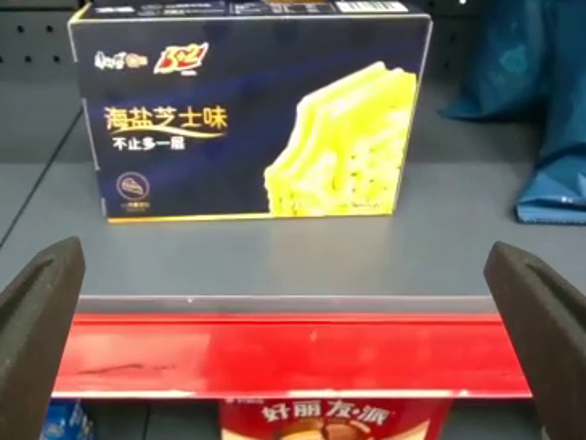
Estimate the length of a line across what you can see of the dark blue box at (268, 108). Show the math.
Actual span: about 15.7 cm
Edges: (84, 114), (415, 105)
Span in pixels = sqrt((415 - 84)^2 + (114 - 105)^2) = 331 px
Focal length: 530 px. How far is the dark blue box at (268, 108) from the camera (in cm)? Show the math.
Distance = focal length * actual span / span in pixels = 530 * 15.7 / 331 = 25.1 cm
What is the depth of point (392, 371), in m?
0.240
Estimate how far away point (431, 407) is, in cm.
56.0
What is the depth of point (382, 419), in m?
0.574
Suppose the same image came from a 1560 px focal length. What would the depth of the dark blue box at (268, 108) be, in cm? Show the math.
Distance = focal length * actual span / span in pixels = 1560 * 15.7 / 331 = 74.0 cm
